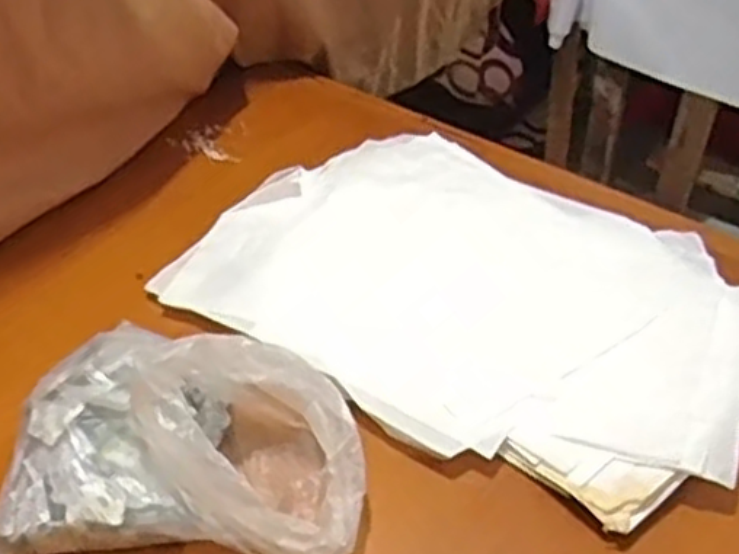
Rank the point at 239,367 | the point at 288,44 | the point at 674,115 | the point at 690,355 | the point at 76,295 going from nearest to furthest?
the point at 239,367, the point at 690,355, the point at 76,295, the point at 288,44, the point at 674,115

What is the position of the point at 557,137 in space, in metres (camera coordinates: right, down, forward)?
(0.271, -0.202, 1.387)

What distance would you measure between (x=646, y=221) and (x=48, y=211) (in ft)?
1.910

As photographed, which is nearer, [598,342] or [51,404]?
[51,404]

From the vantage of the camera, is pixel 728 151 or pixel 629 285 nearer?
pixel 629 285

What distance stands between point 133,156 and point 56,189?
10.6 cm

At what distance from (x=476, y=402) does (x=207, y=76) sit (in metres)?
0.482

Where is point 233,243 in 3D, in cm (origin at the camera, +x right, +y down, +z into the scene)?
(-12.5, -3.1, 86.1)

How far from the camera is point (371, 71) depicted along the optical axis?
1.201 m

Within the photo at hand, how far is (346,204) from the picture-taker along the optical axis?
2.953ft

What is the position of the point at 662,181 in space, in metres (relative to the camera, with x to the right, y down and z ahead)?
(0.551, -0.181, 1.820)

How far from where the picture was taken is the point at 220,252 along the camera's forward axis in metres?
0.853

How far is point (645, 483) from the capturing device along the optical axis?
66.9cm

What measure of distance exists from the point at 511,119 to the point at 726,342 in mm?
1370

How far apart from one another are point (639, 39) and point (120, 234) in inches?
26.68

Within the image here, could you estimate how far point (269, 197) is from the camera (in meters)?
0.903

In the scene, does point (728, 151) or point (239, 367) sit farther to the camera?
point (728, 151)

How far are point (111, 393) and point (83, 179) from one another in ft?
1.155

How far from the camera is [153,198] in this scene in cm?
95.5

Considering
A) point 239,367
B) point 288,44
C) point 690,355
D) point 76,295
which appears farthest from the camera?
point 288,44

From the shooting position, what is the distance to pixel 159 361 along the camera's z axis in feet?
2.072

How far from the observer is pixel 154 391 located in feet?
2.055

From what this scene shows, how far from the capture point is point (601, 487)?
67.3cm
